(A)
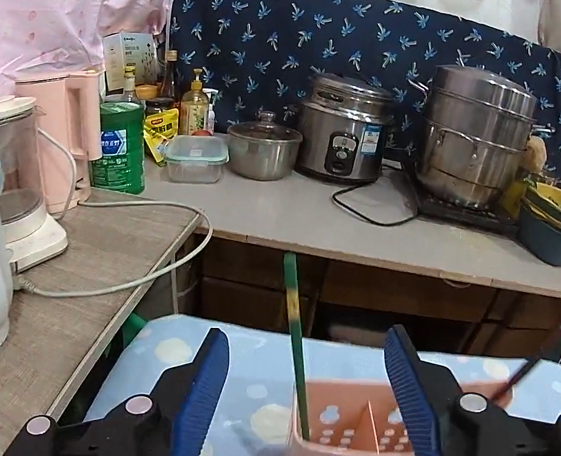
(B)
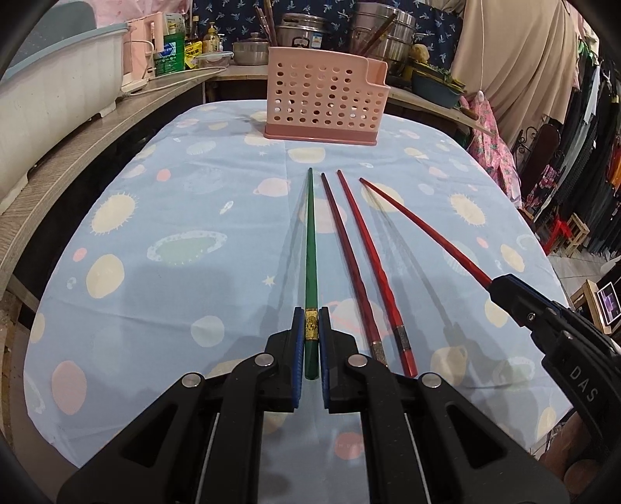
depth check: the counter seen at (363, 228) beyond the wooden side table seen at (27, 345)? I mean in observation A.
Yep.
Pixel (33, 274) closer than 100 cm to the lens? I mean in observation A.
Yep.
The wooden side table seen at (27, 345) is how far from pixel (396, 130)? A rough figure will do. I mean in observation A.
A straight line from pixel (396, 130) to the wooden side table seen at (27, 345) would be 111 cm long.
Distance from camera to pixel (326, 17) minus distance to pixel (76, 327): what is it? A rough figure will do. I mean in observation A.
The depth gap between pixel (76, 327) and the farther pixel (326, 17) is 60 cm.
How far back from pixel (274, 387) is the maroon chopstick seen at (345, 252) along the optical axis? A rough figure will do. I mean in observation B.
Along the depth axis, the maroon chopstick seen at (345, 252) lies beyond pixel (274, 387) by 13 cm.
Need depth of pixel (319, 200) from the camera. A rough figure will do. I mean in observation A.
Measured from the camera, pixel (319, 200) is 82 cm away.
